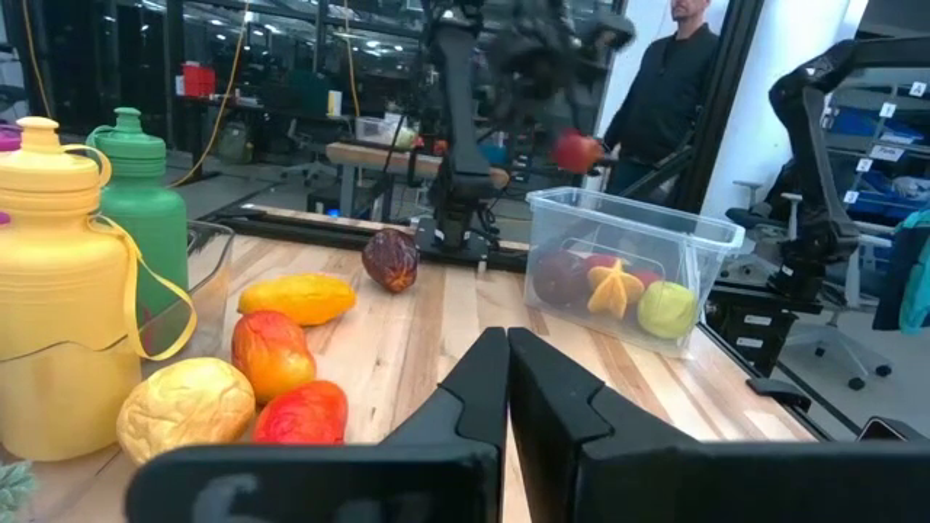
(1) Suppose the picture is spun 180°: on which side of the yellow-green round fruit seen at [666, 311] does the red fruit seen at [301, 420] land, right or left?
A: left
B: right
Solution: B
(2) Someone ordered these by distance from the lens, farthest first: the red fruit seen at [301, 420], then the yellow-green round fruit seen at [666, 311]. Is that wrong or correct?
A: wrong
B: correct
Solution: A
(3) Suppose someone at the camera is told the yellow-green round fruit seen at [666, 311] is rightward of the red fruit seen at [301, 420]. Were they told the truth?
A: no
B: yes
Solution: B
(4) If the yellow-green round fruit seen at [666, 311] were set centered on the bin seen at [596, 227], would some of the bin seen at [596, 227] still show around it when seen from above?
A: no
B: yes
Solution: B
